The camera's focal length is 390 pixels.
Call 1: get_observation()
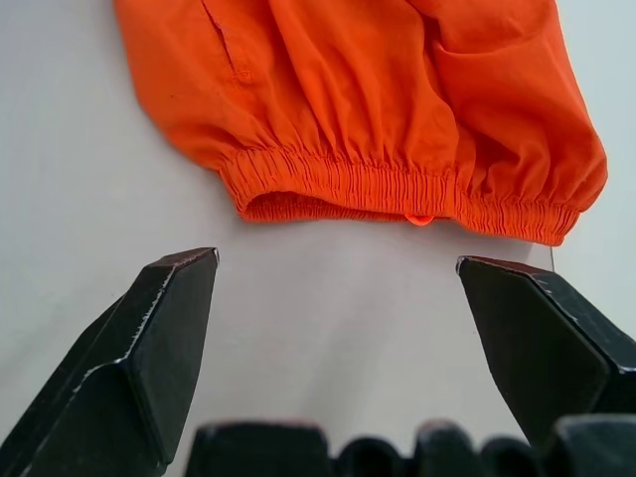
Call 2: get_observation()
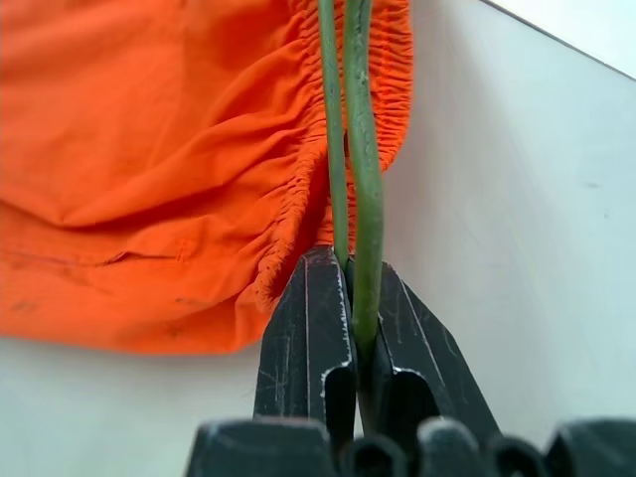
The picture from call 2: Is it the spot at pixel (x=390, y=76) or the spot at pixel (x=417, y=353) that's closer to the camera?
The spot at pixel (x=417, y=353)

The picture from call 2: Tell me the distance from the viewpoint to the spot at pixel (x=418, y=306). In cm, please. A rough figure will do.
7cm

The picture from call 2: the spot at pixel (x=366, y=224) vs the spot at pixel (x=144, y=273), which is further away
The spot at pixel (x=144, y=273)

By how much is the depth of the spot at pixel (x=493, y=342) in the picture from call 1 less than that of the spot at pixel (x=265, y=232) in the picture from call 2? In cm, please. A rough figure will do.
3cm

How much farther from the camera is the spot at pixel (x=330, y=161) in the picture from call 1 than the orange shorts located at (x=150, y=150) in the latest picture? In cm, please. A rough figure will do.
3cm

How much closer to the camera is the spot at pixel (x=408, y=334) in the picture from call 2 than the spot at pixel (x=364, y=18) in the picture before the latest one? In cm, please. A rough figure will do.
11cm

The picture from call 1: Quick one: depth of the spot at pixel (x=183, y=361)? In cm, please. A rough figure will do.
7cm

